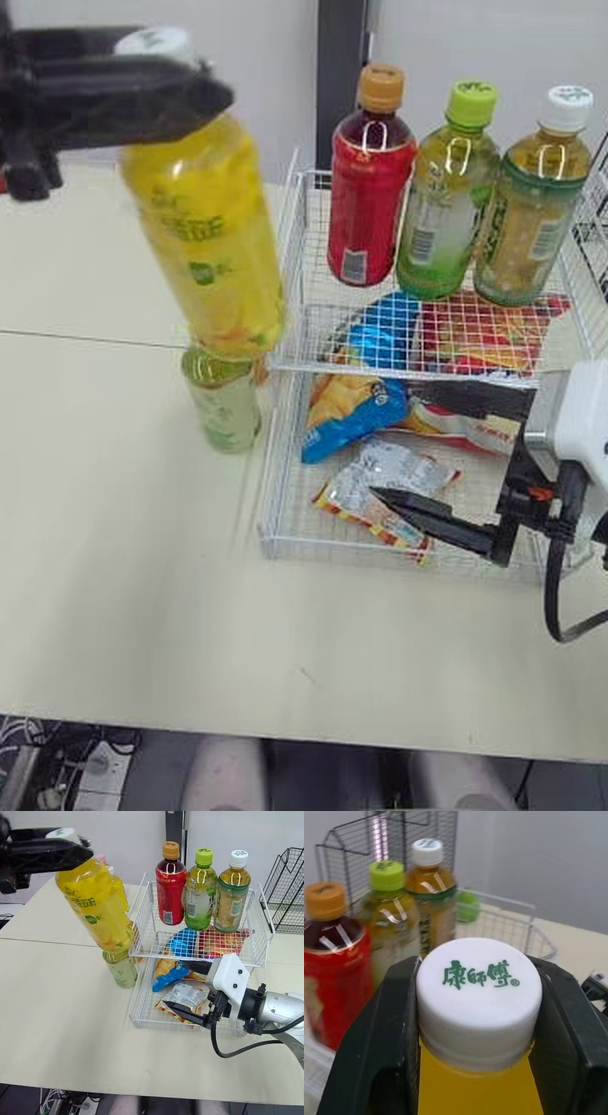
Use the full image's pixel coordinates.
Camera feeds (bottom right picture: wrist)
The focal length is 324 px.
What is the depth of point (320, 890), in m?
0.244
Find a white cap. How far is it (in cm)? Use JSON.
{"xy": [478, 988], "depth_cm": 7.6}
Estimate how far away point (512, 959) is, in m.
0.084
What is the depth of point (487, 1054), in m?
0.075
